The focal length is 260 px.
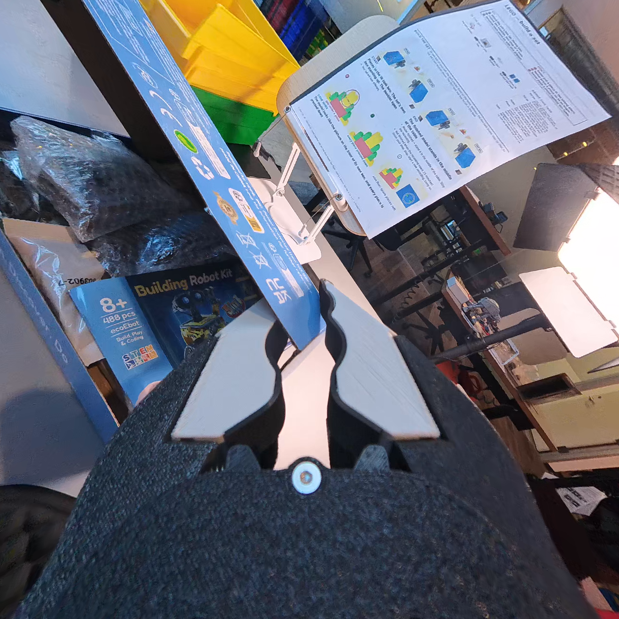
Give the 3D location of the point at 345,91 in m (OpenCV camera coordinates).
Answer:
(0.061, -0.365, 0.435)

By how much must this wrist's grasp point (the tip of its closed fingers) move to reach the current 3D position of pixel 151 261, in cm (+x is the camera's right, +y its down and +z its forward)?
(-15.5, -3.2, 10.2)

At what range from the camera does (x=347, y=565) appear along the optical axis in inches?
1.61

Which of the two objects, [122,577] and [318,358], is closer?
[122,577]

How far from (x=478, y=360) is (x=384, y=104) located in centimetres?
186.1

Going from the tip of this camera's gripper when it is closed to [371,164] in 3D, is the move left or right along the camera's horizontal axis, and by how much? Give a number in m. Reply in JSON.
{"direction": "right", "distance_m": 0.100}

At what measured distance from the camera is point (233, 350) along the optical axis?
0.09 m

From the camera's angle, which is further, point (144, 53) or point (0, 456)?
point (0, 456)

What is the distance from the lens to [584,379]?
3.39 metres

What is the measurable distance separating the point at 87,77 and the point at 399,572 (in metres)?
0.64

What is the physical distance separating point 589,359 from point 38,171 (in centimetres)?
490.9

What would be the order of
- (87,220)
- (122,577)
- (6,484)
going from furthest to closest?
(87,220) → (6,484) → (122,577)

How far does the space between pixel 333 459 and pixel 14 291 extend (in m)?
0.39

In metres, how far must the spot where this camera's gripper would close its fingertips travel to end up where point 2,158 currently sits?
0.30

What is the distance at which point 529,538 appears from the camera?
0.05m

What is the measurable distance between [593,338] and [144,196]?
708 millimetres

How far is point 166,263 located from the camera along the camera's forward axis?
26.1 centimetres

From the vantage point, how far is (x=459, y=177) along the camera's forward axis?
0.38 meters

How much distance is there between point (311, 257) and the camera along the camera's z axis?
591mm

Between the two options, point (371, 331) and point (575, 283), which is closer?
point (371, 331)

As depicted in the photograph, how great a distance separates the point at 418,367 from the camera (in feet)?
0.27

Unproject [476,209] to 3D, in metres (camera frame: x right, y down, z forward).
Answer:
(0.911, -0.545, 1.413)

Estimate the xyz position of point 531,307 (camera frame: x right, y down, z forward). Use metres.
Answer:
(1.943, -0.021, 2.273)

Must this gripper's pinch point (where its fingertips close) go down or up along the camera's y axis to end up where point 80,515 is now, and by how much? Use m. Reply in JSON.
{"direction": "down", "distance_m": 0.054}

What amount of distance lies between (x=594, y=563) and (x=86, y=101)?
4.396 ft

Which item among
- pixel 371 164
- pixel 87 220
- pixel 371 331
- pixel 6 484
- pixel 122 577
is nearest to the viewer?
pixel 122 577

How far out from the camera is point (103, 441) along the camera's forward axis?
21.8 centimetres
